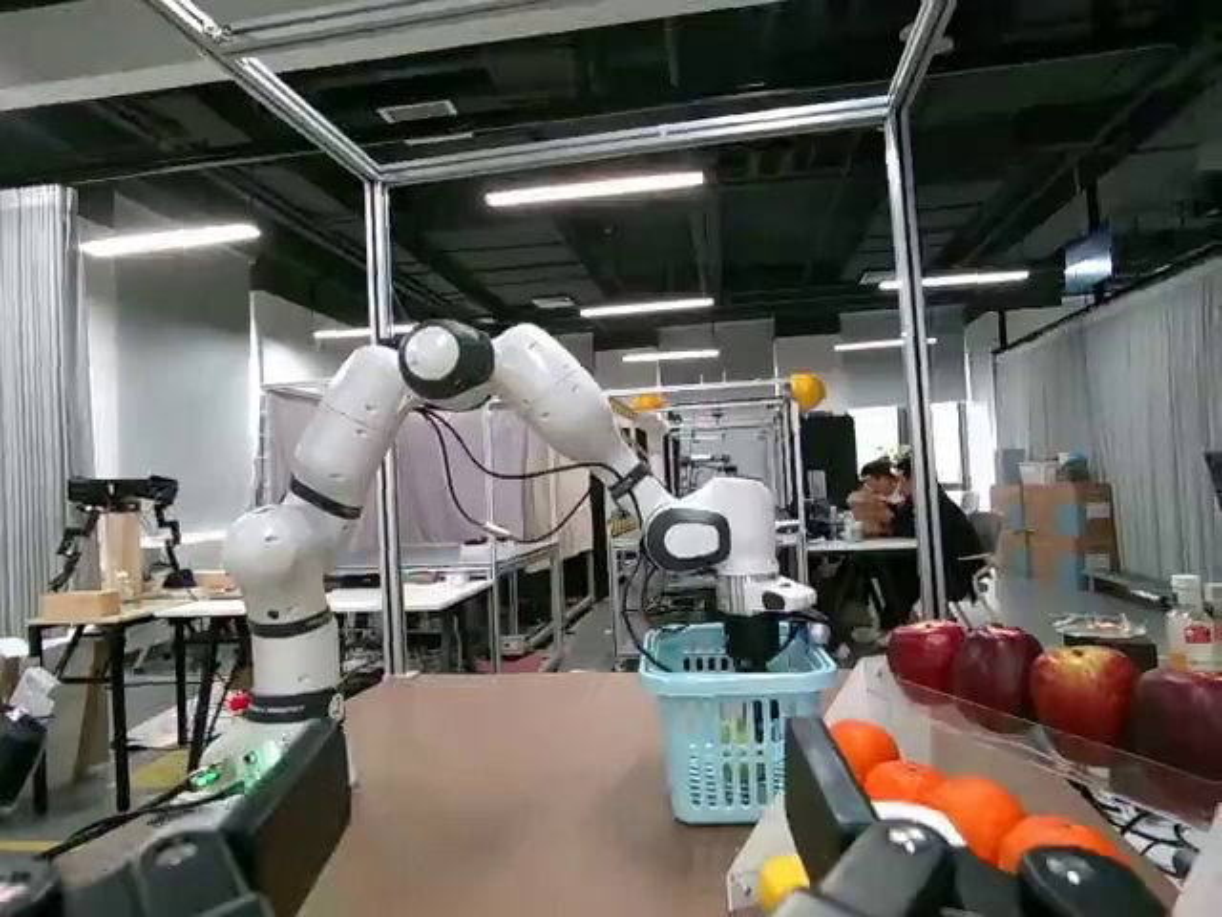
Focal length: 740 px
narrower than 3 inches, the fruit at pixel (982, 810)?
Yes.
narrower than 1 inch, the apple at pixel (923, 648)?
No.
